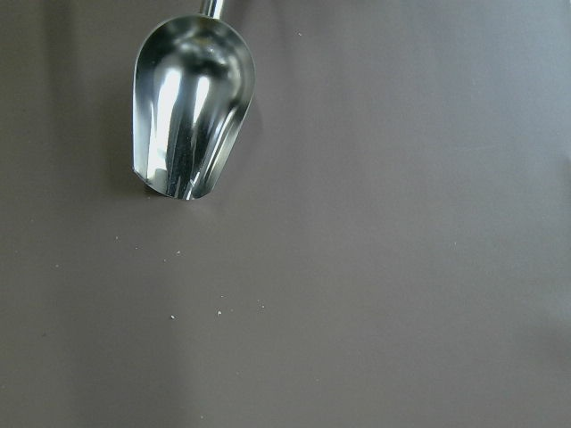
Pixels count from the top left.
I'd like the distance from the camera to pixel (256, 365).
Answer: 35.6 cm or so.
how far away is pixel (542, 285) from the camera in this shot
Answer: Pixel (542, 285) sits about 38.1 cm away.
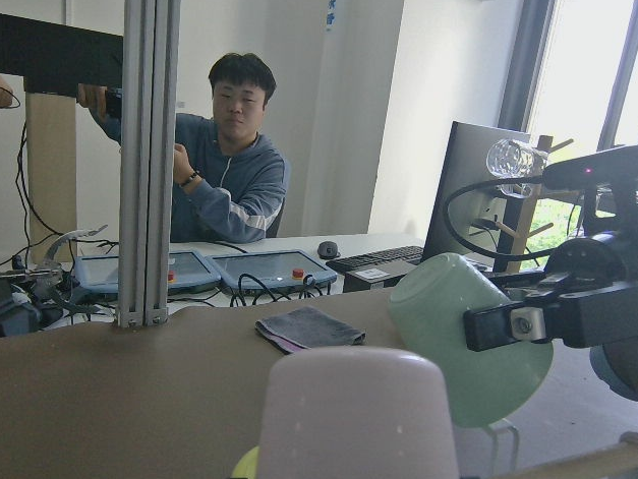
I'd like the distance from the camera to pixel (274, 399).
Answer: 13.7 cm or so.
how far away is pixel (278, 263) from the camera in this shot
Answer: Pixel (278, 263) sits about 126.2 cm away.
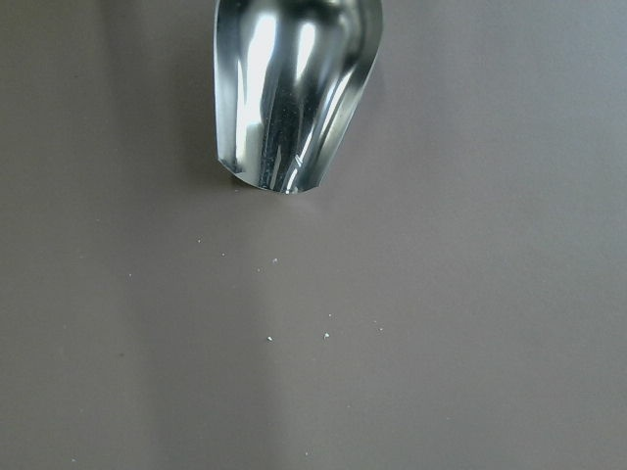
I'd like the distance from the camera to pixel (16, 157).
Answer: 31.3 cm or so.
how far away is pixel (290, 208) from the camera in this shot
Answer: Pixel (290, 208) sits about 30.8 cm away.
